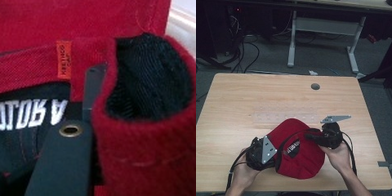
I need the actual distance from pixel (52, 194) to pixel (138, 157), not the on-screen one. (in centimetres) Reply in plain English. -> Going straight from pixel (52, 194) to pixel (138, 157) covers 1.9 cm.
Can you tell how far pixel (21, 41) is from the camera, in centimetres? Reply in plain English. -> Seen from the camera, pixel (21, 41) lies at a depth of 19.8 cm.
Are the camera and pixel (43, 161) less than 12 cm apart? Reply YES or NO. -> YES
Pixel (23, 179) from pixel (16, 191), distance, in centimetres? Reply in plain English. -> Between pixel (23, 179) and pixel (16, 191), the distance is 0.3 cm.
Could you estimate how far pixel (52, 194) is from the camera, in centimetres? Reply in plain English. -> In this image, the depth of pixel (52, 194) is roughly 5.9 cm.
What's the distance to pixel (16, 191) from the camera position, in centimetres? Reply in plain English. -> From the look of it, pixel (16, 191) is 6.9 cm from the camera.
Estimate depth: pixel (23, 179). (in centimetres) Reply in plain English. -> Pixel (23, 179) lies at roughly 7.1 cm from the camera.
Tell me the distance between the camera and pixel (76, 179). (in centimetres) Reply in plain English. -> Pixel (76, 179) appears at a camera distance of 6.3 cm.
